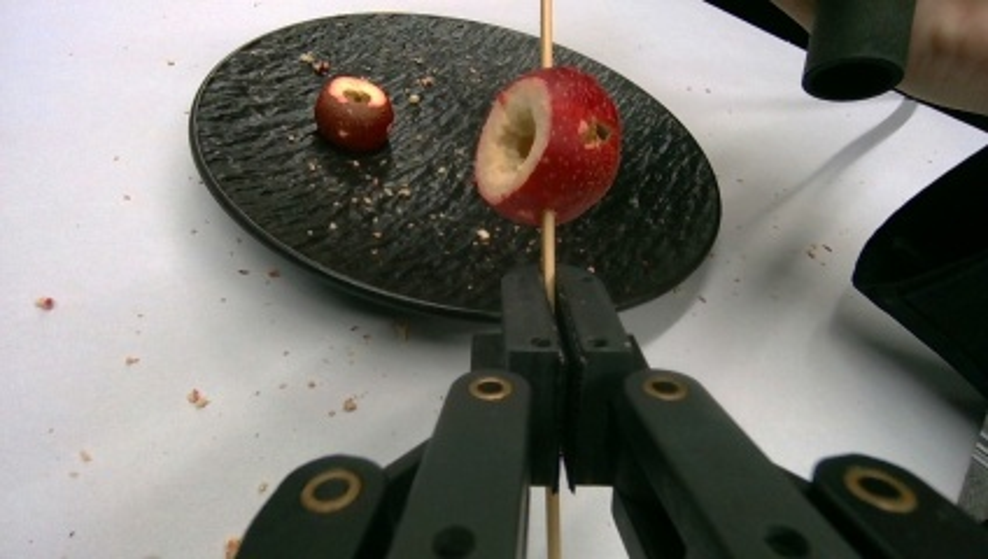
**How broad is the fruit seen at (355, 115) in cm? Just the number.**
2.9

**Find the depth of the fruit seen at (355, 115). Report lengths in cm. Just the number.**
18.9

